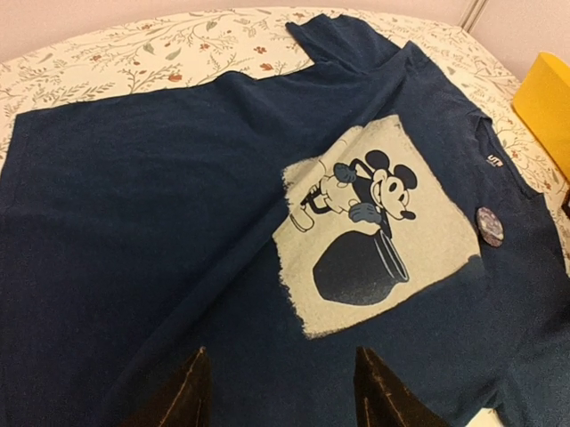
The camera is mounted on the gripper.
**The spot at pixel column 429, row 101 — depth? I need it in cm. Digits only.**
34.7

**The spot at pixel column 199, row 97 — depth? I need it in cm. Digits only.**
28.3

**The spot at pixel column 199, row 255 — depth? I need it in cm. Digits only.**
20.3

